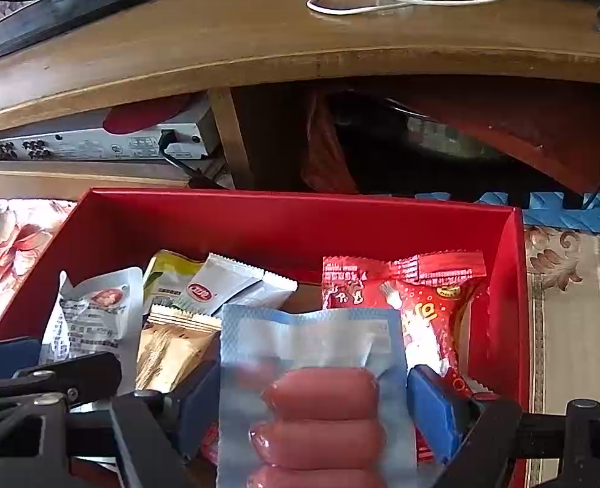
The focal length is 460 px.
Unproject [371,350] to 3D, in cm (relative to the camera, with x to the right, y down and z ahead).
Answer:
(2.2, 3.3, 13.9)

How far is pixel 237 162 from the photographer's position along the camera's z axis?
362mm

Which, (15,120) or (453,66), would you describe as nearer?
(453,66)

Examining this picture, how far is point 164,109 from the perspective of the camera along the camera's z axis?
0.368 m

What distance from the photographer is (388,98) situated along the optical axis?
0.344 m

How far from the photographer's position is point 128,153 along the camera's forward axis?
38.2 cm

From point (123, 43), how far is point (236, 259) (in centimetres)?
21.5

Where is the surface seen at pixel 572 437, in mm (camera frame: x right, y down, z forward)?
(49, 34, 66)

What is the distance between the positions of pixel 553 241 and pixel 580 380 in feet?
0.321

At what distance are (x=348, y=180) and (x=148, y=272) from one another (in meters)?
0.173

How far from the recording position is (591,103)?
337mm

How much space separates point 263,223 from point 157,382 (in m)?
0.114

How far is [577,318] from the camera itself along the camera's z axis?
24.0cm

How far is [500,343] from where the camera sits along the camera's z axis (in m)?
0.207

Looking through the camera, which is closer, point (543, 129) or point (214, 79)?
point (214, 79)

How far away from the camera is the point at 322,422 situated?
12.5 cm

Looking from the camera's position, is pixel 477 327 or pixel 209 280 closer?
pixel 477 327

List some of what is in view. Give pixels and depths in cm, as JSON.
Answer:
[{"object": "sausage pack", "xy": [315, 401], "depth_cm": 12.6}]
